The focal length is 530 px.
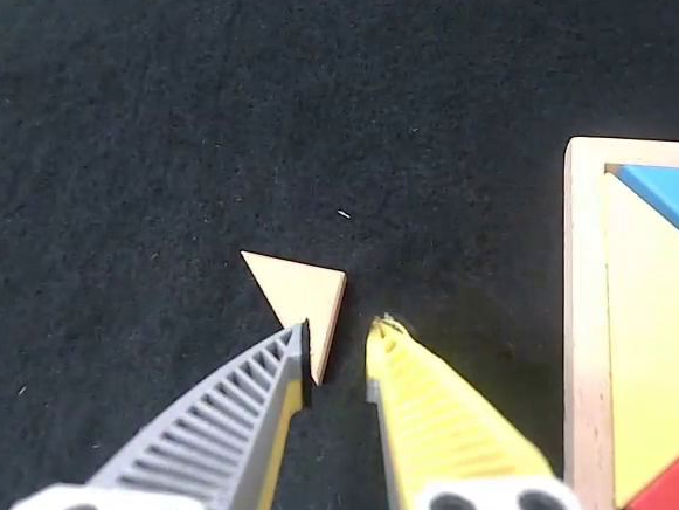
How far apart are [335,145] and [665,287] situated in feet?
0.36

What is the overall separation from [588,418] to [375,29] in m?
0.15

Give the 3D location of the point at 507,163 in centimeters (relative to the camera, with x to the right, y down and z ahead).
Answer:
(5.6, -3.0, 17.6)

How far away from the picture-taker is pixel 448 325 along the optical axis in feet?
0.53

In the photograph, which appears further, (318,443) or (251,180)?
(251,180)

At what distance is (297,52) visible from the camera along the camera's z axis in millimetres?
205

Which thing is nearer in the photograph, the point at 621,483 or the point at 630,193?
the point at 621,483

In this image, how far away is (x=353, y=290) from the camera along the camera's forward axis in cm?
16.8

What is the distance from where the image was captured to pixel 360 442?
0.15m

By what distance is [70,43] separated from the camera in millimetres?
223

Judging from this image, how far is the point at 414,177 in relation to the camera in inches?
7.05

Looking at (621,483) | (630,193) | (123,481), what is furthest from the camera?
(630,193)

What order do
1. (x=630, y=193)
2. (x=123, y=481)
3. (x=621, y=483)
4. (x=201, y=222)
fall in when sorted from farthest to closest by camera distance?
(x=201, y=222)
(x=630, y=193)
(x=621, y=483)
(x=123, y=481)

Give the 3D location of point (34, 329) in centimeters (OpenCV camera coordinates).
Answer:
(-10.3, 2.5, 18.0)

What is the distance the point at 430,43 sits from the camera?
197 mm

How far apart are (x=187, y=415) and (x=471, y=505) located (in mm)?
50

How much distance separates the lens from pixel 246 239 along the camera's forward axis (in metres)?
0.18

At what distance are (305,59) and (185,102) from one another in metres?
0.05

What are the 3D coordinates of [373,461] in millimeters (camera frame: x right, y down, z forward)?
(9, 58, 151)

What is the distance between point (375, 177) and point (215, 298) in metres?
0.07

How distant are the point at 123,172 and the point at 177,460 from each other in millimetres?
139

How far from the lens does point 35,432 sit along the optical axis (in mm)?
167
